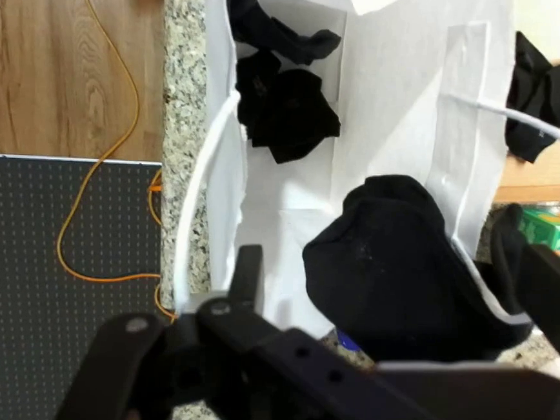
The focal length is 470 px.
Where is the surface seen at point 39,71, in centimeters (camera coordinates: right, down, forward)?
(-61.5, -35.6, 125.8)

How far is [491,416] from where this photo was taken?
0.266ft

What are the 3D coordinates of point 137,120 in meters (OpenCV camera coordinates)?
(-0.387, -0.242, 1.316)

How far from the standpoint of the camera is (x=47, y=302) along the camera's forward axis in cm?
143.5

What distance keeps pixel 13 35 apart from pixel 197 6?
0.966 meters

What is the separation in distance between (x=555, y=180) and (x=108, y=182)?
112.6cm

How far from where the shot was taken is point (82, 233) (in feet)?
4.546

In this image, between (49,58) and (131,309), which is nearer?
(49,58)

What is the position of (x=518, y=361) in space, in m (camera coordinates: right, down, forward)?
(0.283, 0.180, 0.544)

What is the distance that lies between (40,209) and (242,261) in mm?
1377

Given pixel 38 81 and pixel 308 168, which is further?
pixel 38 81

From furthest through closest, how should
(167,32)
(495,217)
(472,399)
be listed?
(495,217) > (167,32) > (472,399)

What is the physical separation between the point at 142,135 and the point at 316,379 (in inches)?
52.12

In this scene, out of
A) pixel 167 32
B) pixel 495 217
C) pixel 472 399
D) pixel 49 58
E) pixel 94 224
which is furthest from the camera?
pixel 94 224

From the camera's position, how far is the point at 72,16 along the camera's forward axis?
123.1cm

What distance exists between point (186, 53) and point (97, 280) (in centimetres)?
109.6

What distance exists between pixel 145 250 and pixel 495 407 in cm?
140.7

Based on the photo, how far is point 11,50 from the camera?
1238mm

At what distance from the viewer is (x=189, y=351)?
0.365 ft

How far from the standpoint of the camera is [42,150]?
51.65 inches

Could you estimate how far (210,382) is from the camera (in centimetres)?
11.6

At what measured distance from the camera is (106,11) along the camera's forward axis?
4.056ft
